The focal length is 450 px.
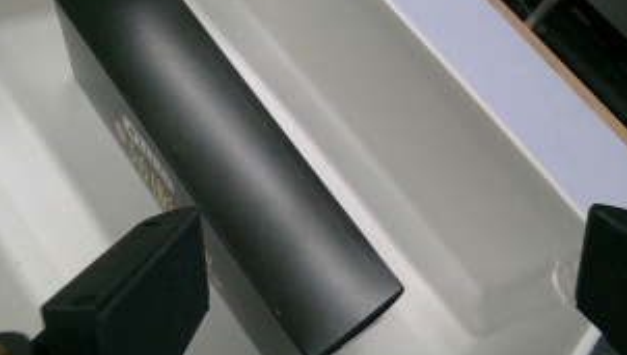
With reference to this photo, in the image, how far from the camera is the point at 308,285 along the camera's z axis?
0.535 ft

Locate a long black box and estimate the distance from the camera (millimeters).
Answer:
(214, 144), 181 millimeters

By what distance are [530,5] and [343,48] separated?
204.9cm

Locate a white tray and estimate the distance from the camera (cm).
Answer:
(412,133), 24.4 cm

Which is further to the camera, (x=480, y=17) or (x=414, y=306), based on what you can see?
(x=480, y=17)

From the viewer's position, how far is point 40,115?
0.745ft

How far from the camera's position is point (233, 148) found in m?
0.183

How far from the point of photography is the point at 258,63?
28.8 centimetres

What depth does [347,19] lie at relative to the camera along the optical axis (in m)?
0.246

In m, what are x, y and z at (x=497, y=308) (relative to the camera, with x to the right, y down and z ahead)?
(0.100, 0.071, 0.234)

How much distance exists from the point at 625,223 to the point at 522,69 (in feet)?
1.133

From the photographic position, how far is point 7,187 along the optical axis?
0.205 metres

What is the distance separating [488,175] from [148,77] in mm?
160

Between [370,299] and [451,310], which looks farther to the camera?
[451,310]

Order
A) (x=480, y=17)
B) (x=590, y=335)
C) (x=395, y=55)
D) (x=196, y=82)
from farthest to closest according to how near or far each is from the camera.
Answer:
(x=480, y=17) > (x=395, y=55) > (x=196, y=82) > (x=590, y=335)

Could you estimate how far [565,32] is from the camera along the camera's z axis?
197.6 centimetres

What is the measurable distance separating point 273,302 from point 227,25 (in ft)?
0.659

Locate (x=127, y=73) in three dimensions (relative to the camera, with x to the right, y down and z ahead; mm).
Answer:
(-73, -41, 187)

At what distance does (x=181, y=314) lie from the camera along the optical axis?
0.275ft
